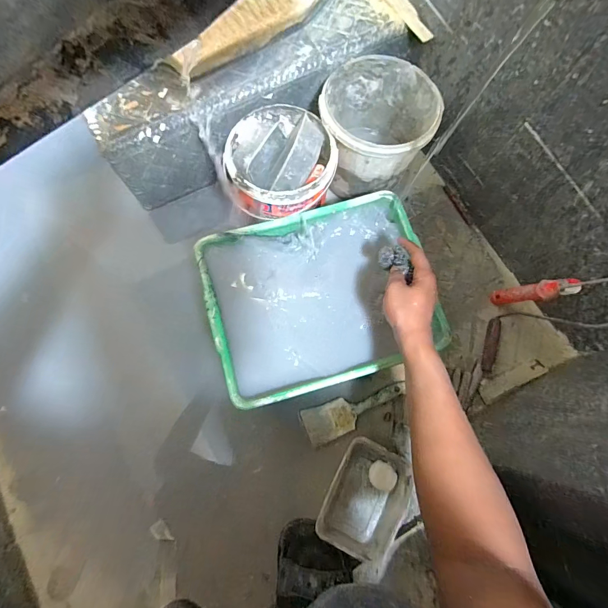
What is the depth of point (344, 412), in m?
0.659
